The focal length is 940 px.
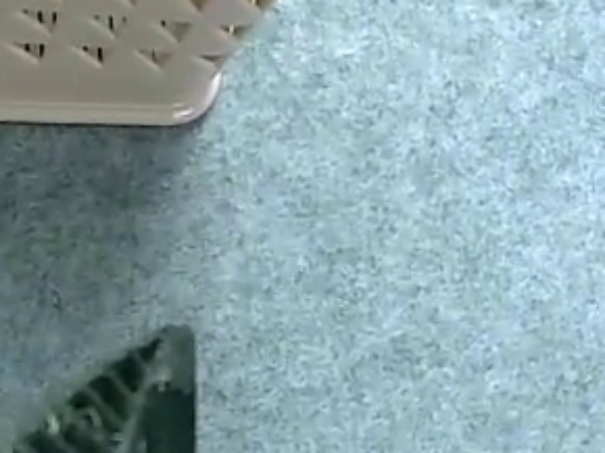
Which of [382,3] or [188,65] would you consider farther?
[382,3]

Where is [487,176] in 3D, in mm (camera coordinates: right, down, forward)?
(61, -17, 314)

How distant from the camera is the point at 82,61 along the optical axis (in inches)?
9.33

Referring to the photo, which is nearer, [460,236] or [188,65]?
[188,65]

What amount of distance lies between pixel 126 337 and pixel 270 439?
4.7cm

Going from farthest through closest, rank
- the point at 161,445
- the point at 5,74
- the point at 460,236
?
1. the point at 460,236
2. the point at 5,74
3. the point at 161,445

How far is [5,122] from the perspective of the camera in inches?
9.98

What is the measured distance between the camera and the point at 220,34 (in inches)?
9.24

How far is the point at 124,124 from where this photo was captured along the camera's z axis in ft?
0.873

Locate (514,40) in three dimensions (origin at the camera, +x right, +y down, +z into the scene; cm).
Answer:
(7.6, -6.7, 34.0)

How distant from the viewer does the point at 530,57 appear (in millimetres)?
341

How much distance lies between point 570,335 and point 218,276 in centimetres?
11.8

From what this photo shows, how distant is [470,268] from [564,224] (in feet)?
0.143

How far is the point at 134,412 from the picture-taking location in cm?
10.9

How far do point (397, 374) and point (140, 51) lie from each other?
118 mm

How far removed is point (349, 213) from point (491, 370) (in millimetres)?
63

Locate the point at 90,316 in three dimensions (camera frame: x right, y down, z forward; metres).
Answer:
(-0.056, 0.023, 0.246)

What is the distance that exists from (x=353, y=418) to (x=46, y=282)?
0.092 meters

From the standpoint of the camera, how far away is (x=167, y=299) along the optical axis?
0.839 ft

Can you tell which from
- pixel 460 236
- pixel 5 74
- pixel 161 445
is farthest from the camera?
pixel 460 236

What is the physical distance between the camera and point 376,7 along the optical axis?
0.319 metres

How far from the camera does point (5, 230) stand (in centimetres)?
24.4

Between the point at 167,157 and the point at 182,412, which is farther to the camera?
the point at 167,157
